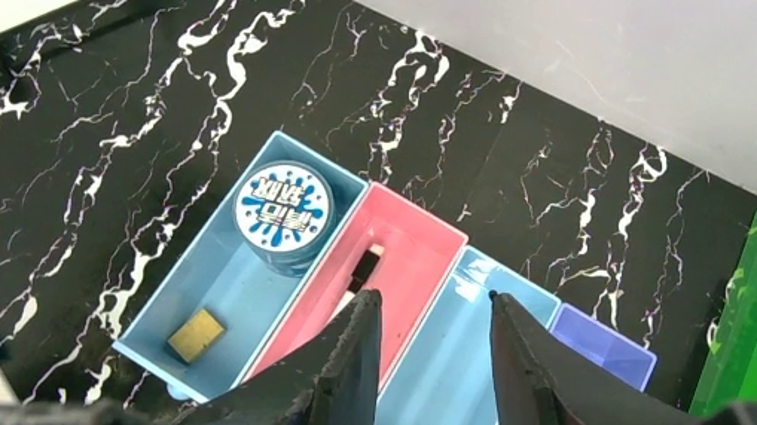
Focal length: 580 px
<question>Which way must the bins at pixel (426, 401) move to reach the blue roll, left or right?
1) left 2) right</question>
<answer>1</answer>
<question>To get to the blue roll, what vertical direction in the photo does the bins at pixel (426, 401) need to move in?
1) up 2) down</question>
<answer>1</answer>
